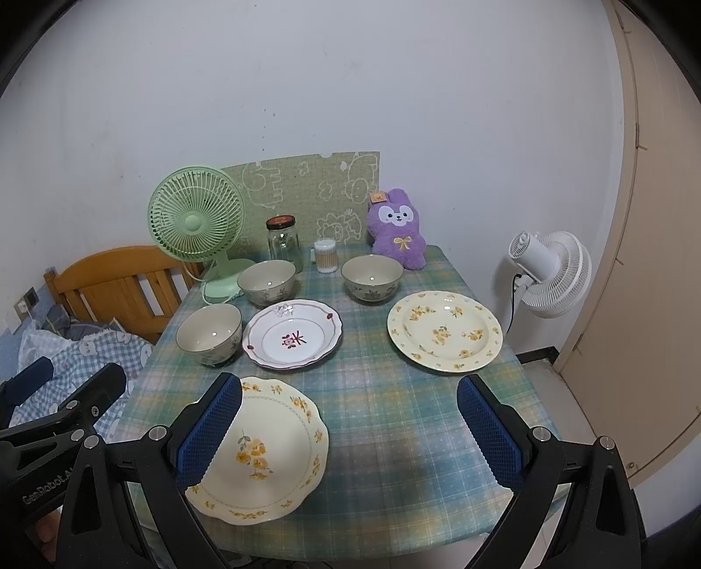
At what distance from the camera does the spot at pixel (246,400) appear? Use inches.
14.1in, roughly.
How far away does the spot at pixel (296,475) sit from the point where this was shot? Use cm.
Somewhere near 26.9cm.
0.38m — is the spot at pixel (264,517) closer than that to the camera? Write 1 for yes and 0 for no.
1
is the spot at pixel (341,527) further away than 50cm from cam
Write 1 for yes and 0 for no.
0
